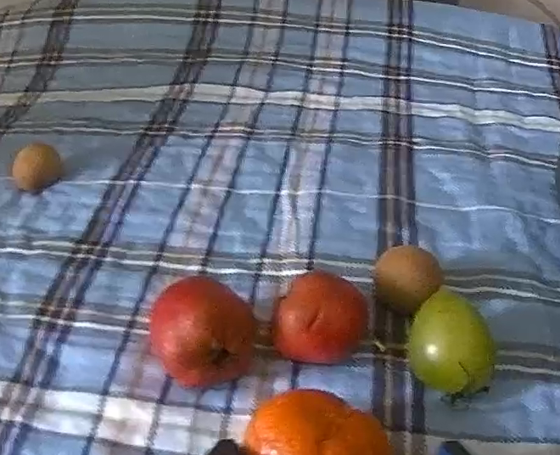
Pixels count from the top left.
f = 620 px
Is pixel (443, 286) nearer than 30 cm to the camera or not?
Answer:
yes
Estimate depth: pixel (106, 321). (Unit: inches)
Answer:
8.7 in
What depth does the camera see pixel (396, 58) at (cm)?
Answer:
38.0 cm
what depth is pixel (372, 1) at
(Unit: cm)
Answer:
40.4 cm
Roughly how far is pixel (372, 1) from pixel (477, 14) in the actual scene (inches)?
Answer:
2.8 in
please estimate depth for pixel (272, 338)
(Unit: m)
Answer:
0.201 m
